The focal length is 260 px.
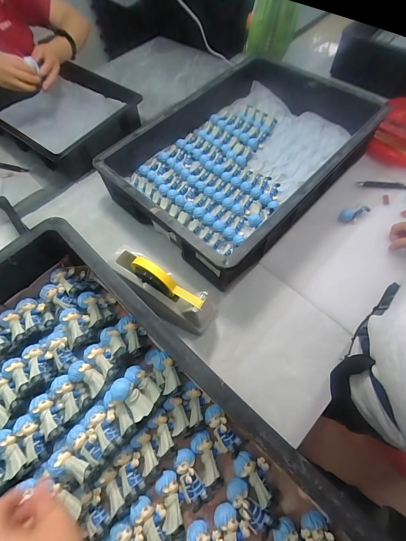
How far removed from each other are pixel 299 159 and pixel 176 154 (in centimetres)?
31.8

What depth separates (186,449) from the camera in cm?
33.9

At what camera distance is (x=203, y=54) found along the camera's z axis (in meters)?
0.901

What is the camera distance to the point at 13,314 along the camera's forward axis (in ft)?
1.317

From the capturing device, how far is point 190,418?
1.149ft

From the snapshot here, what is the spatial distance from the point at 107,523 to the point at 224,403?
0.217 metres

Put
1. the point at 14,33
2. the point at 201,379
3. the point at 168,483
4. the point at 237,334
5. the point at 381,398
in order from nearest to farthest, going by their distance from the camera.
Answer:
1. the point at 201,379
2. the point at 168,483
3. the point at 381,398
4. the point at 237,334
5. the point at 14,33

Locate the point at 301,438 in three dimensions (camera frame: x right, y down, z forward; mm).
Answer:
(165, 282, 443)

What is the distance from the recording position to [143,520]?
0.309 metres

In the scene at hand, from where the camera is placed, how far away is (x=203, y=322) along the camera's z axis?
507 millimetres

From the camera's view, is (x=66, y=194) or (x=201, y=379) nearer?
(x=201, y=379)

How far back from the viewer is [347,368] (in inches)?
16.66

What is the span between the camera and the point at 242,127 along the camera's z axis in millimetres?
722

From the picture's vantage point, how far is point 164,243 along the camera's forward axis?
622 millimetres

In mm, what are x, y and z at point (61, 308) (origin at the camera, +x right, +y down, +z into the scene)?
(-225, 61, 420)

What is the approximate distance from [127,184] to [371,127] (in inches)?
21.90

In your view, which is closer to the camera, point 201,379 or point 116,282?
point 201,379

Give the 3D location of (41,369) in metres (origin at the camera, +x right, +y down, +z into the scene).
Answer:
(-0.225, 0.138, 0.368)

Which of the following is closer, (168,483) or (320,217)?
(168,483)

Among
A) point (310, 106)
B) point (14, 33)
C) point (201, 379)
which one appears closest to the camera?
point (201, 379)

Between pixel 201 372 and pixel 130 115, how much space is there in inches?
28.28

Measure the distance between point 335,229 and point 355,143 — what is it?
0.611ft

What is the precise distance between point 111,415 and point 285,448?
0.210 m
